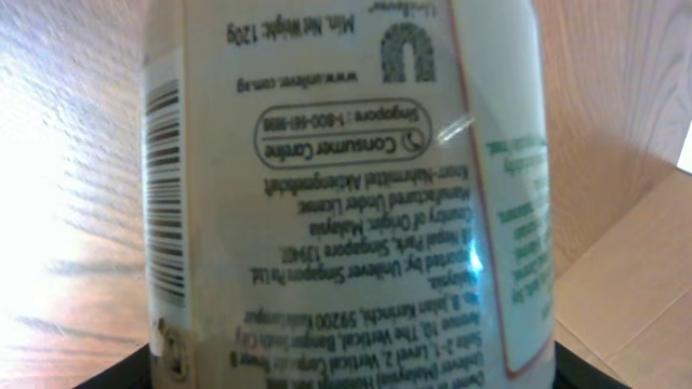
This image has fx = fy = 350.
Query: Where along the depth axis is the spot at pixel x=18, y=96, counting from the camera?
Result: 0.134 meters
Query: Say whether the spot at pixel x=85, y=93 sits closer to the lens than the spot at pixel x=650, y=36 does. Reply YES or NO.
Result: YES
Query: Camera-wise, the spot at pixel x=87, y=148 or the spot at pixel x=571, y=176, which is closer?
Result: the spot at pixel x=87, y=148
